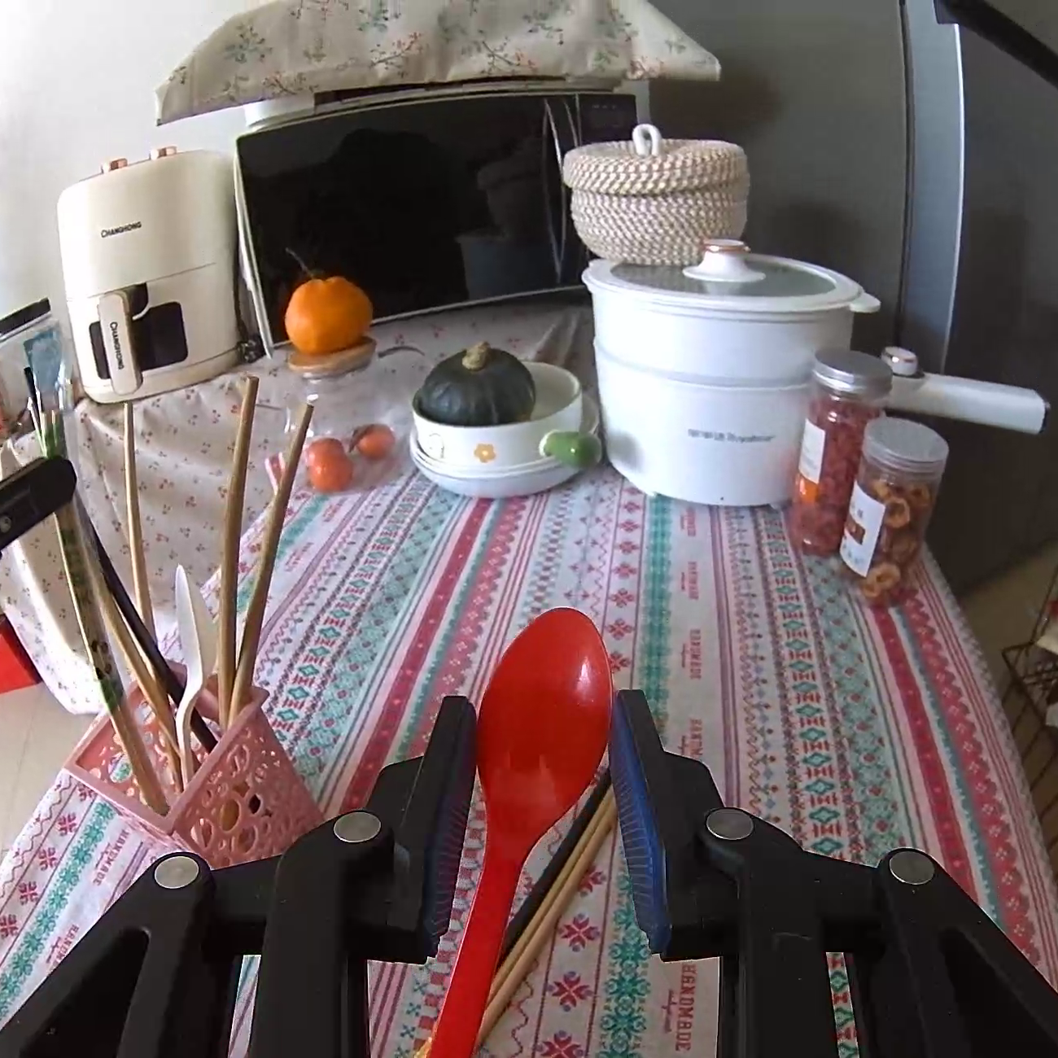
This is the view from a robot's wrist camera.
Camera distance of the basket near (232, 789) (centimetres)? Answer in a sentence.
The camera sees the basket near (232, 789) at a depth of 20.3 centimetres.
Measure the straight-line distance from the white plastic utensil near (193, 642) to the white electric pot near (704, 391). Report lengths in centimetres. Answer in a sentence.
The actual distance between the white plastic utensil near (193, 642) and the white electric pot near (704, 391) is close to 36.2 centimetres.
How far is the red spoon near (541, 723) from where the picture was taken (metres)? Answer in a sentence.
The range from the camera to the red spoon near (541, 723) is 0.118 metres.
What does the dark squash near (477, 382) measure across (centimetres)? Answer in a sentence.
For the dark squash near (477, 382), the width is 9.8 centimetres.
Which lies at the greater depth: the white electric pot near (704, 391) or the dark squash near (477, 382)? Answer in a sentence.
Of the white electric pot near (704, 391) and the dark squash near (477, 382), the one with the larger depth is the dark squash.
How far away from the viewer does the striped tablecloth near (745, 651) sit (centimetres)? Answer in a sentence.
The striped tablecloth near (745, 651) is at a depth of 36.0 centimetres.
